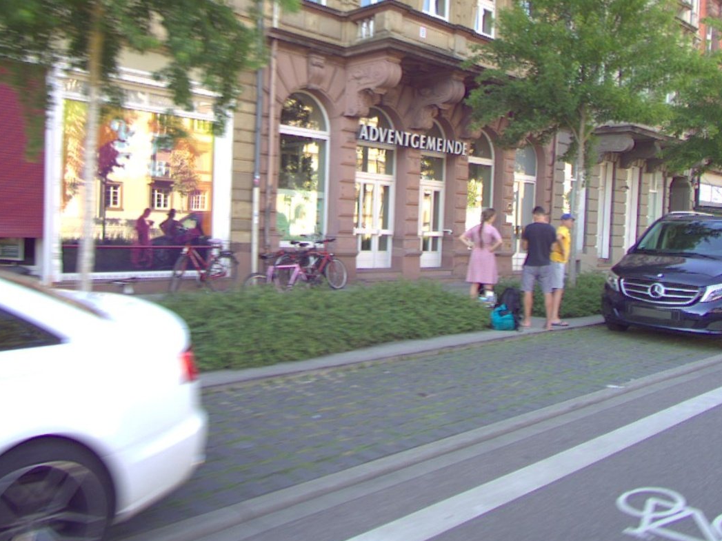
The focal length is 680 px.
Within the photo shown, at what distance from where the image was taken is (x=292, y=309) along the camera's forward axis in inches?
299

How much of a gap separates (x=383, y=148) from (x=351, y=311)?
378 inches

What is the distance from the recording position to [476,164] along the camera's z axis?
20.9 meters

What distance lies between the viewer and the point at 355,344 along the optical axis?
7.93 metres

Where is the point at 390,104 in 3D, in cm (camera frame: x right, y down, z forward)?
(66, -379, 1631)

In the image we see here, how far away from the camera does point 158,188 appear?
12.0 meters

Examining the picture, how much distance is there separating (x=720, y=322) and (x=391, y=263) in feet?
26.9

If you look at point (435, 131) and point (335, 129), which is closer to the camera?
point (335, 129)

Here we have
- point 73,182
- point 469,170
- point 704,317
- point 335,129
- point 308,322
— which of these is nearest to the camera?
point 308,322

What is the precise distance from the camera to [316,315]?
7.84m

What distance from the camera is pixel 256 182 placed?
43.4 feet

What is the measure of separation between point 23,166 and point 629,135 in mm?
19293

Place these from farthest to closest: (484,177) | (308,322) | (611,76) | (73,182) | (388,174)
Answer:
(484,177) → (388,174) → (611,76) → (73,182) → (308,322)

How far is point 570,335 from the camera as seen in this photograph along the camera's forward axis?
10269mm

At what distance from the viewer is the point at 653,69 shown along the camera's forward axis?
1270 centimetres

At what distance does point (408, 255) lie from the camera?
16.9m

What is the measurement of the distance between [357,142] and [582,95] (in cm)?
503

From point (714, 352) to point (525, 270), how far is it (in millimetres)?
2512

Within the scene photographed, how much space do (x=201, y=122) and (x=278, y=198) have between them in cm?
219

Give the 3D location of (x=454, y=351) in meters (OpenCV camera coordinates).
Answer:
(1.07, 0.92, 8.42)

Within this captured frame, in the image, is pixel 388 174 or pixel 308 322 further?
pixel 388 174

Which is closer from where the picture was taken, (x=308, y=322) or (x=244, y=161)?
(x=308, y=322)

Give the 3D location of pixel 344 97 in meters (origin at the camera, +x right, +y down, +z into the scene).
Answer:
(-0.39, -3.65, 14.97)
